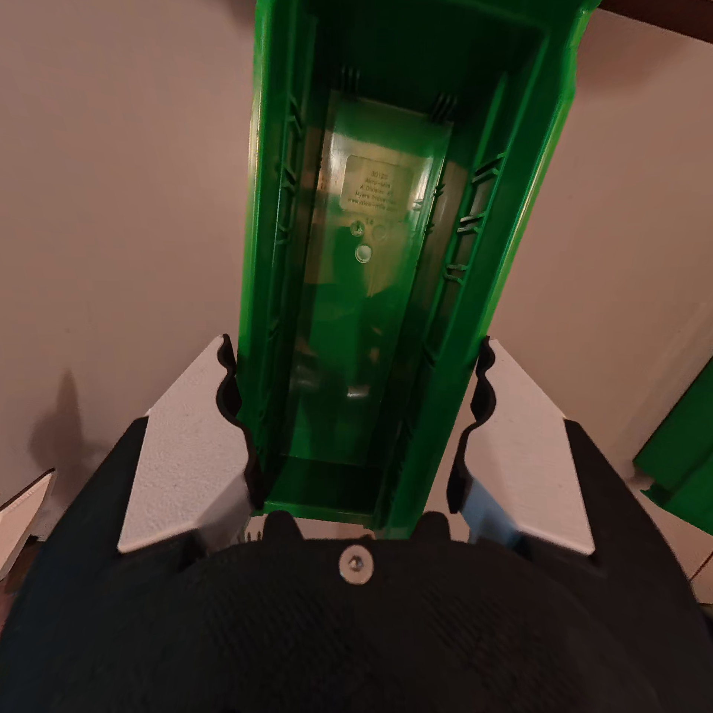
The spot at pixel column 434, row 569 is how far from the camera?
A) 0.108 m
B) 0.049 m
B
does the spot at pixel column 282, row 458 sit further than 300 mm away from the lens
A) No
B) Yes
A
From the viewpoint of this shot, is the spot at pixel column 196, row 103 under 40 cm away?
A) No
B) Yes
B
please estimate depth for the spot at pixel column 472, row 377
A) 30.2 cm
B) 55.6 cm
A
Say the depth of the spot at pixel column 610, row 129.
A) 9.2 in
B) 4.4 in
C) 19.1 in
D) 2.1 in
A
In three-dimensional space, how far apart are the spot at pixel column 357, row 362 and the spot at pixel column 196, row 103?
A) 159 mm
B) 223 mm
B
